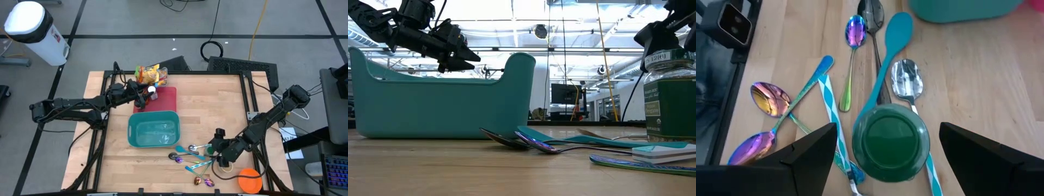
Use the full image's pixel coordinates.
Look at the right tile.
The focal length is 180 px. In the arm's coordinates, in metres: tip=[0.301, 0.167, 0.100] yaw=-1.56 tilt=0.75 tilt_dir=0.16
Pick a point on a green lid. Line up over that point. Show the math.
Green lid: pixel (890, 143)
Where the gripper would land: (888, 128)
Gap right in the image ≈ 0.002 m
Gap up in the image ≈ -0.010 m
Image right, in the arm's axes = (cos(yaw), sin(yaw)) = (cos(-1.56), sin(-1.56)) = (0.011, -1.000)
Image up, in the arm's axes = (-sin(yaw), cos(yaw)) = (1.000, 0.011)
Move = gap right · image right + gap up · image up = 0.002 · (0.011, -1.000) + (-0.010) · (1.000, 0.011) = (-0.010, -0.002) m
Target = tip + move = (0.301, 0.167) + (-0.010, -0.002) = (0.291, 0.165) m
Length of the move = √((-0.010)² + (-0.002)²) = 0.010 m
Lined up to begin with (within 0.02 m)? 0.010 < 0.02, so yes
